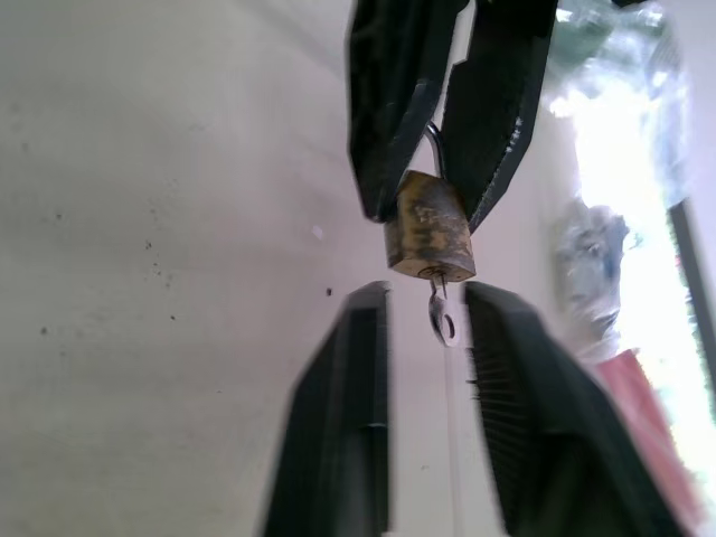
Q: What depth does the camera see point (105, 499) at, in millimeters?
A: Approximately 112 mm
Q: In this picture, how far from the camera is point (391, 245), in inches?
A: Approximately 4 in
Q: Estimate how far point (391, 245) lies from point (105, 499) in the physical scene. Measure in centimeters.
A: Approximately 10 cm
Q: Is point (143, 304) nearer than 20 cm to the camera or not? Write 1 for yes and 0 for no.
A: 1
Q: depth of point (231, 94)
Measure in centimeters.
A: Approximately 18 cm
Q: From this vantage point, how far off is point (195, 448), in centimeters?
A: Approximately 13 cm
